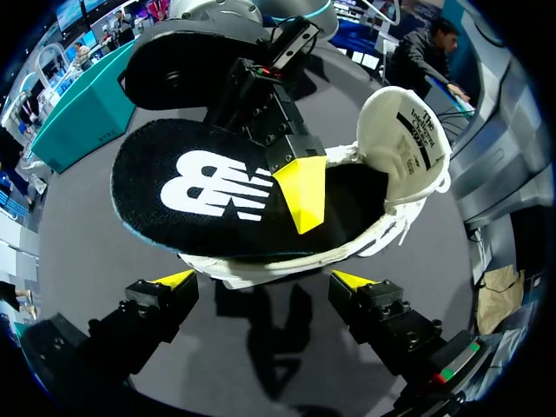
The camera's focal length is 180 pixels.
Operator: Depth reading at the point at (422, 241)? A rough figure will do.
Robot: 19 centimetres
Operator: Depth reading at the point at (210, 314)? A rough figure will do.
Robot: 16 centimetres
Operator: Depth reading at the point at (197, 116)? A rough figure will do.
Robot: 27 centimetres
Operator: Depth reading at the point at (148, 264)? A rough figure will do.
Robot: 18 centimetres
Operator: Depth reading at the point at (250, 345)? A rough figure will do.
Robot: 15 centimetres
